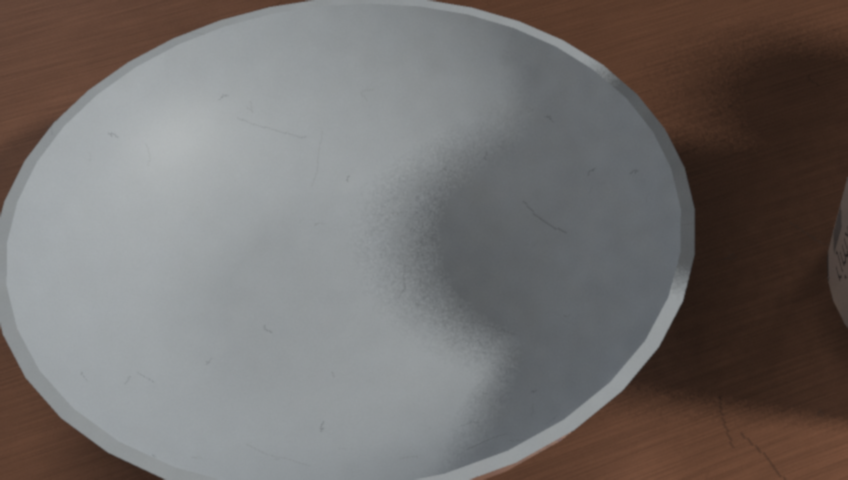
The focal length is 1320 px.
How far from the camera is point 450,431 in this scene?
28.8cm

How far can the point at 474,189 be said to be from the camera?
340 mm

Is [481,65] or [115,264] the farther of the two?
[481,65]

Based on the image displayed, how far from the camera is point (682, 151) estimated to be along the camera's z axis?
1.166 ft

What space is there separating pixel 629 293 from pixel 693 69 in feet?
0.35

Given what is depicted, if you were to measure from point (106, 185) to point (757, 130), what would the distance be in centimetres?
17.3

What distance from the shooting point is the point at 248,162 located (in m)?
0.34

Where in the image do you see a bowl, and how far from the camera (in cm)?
[345,246], 33.0 cm

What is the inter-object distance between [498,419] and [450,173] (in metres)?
0.08

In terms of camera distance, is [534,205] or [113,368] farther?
[534,205]

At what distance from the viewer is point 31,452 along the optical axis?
296mm

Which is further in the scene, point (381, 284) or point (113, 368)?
point (381, 284)

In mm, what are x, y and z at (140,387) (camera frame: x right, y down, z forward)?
(-62, 33, 292)

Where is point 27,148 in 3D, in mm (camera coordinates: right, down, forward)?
(-109, -25, 366)

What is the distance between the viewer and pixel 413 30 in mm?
347

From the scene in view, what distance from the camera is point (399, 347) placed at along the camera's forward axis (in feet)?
1.01

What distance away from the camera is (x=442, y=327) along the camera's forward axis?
31.1 cm

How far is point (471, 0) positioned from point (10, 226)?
0.554 feet
